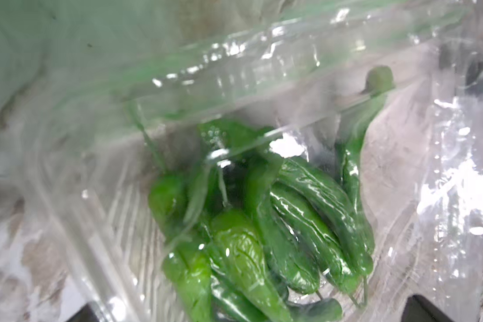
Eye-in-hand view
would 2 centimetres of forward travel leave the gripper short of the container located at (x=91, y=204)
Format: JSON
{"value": true}
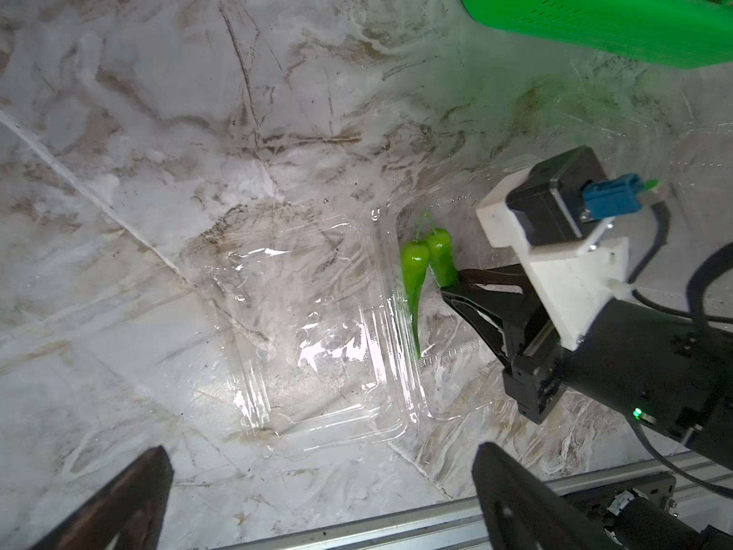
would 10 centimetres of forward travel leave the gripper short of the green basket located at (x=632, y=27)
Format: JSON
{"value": true}
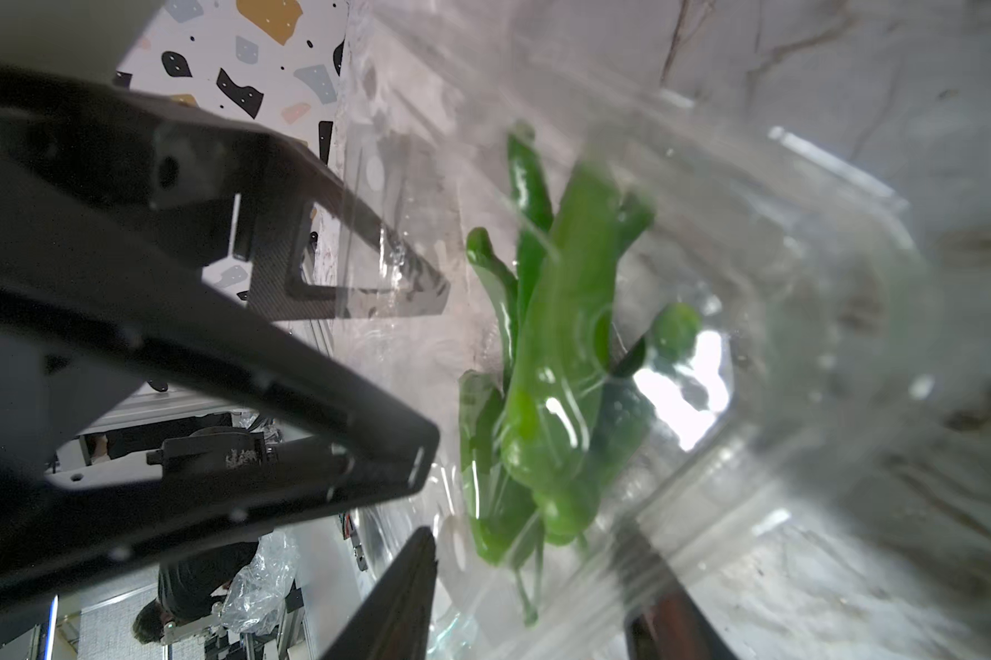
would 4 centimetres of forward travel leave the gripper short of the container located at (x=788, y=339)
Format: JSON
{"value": false}
